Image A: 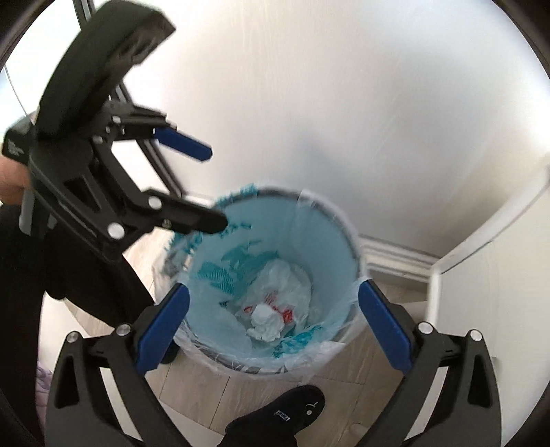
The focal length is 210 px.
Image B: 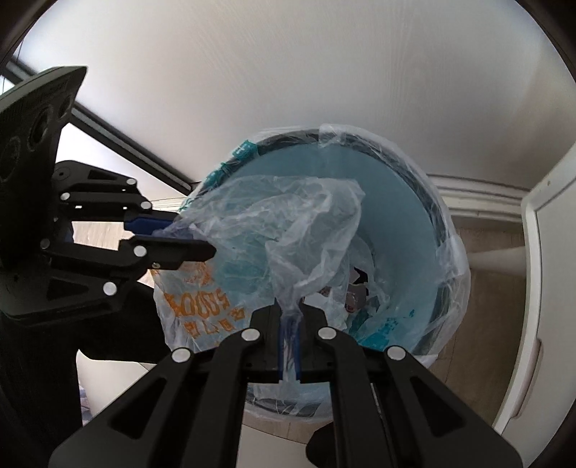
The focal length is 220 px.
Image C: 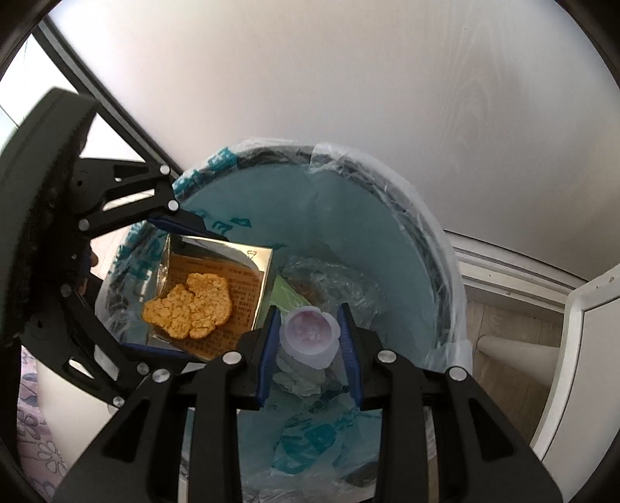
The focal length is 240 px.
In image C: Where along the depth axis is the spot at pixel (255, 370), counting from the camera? Approximately 76 millimetres.
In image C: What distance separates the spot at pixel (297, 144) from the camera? It's about 167 millimetres away.
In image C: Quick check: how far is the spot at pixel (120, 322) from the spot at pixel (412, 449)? About 228 millimetres, straight-line.
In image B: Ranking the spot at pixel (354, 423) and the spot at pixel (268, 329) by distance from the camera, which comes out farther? The more distant is the spot at pixel (268, 329).
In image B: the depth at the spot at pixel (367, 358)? 71 millimetres, roughly.
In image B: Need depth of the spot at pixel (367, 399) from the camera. Close to 46 millimetres.
